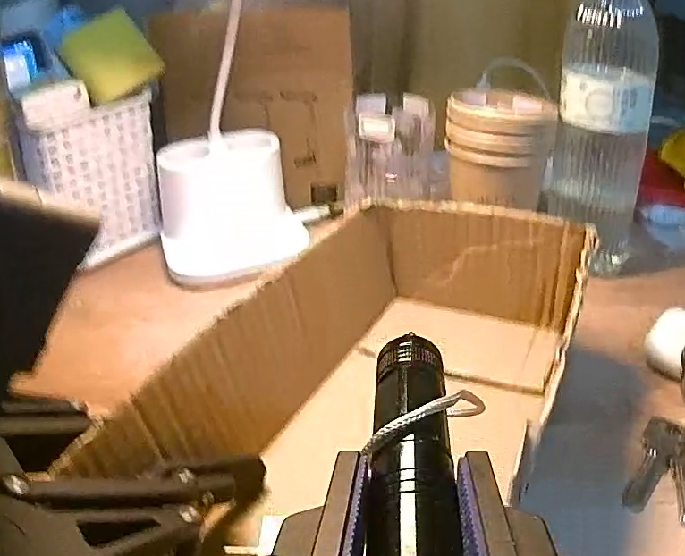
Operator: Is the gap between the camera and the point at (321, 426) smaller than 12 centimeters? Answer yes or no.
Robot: No
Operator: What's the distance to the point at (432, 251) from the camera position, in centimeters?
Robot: 31.1 centimeters
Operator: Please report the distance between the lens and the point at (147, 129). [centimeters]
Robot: 38.2 centimeters
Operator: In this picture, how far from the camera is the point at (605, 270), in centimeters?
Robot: 35.9 centimeters
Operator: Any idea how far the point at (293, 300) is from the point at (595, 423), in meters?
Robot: 0.158 meters
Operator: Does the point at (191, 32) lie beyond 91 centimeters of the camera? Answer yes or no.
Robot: No
